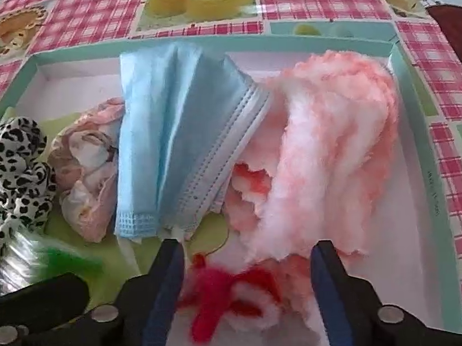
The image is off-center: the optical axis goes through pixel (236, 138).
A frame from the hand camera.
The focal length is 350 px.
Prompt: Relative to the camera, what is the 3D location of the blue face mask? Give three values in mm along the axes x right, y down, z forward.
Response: [-21, -19, 148]

